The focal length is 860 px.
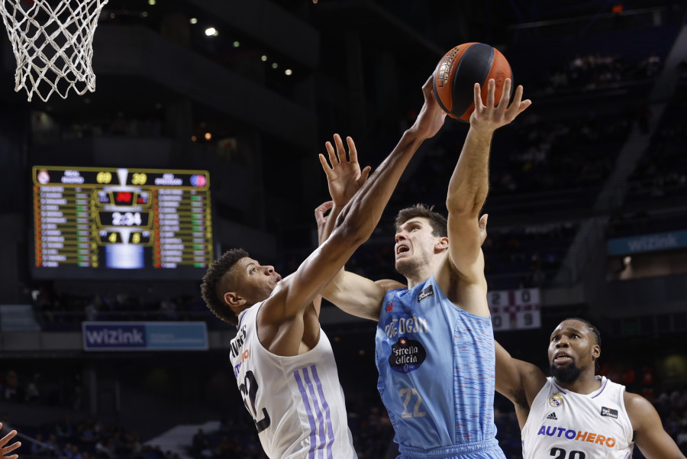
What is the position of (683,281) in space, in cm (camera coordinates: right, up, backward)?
(723, -110, -1830)

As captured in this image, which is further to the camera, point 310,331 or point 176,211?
point 176,211

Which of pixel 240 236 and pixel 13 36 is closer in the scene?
pixel 13 36

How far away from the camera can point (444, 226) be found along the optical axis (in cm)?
444

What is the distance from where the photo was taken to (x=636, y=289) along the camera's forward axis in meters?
18.9

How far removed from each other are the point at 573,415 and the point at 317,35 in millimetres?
22554

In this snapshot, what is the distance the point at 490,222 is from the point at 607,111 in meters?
6.61

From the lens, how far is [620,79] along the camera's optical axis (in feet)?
84.1

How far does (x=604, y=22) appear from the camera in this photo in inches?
1348

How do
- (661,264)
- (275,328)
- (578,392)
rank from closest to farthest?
(275,328) < (578,392) < (661,264)

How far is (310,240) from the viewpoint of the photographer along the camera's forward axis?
72.7 ft

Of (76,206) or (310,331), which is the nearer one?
(310,331)

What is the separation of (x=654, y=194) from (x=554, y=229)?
8.44 feet

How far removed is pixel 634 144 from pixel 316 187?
373 inches

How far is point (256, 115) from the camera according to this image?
24.0 metres

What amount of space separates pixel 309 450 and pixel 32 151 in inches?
733

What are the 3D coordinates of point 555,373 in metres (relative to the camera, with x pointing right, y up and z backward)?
(1.33, -0.91, -5.41)

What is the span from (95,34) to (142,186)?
4.28 metres

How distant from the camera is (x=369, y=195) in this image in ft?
11.6

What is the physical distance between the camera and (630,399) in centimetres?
529

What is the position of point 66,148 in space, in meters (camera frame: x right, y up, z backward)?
(-6.50, 1.90, -20.20)

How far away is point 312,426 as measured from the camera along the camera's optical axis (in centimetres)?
368

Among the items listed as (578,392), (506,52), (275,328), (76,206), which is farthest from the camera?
(506,52)
